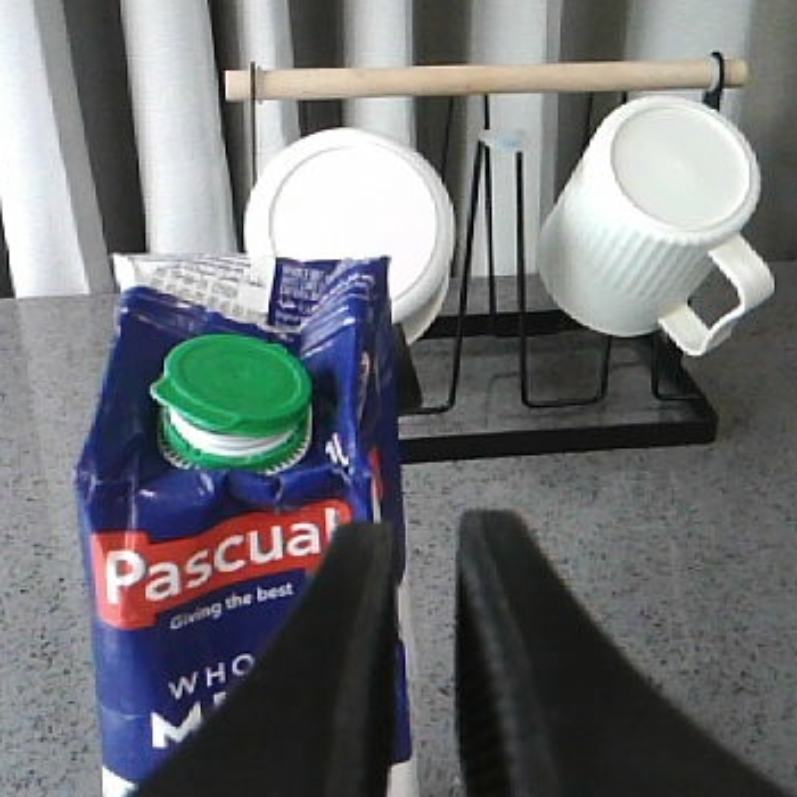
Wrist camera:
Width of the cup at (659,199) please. I'd say 101 mm.
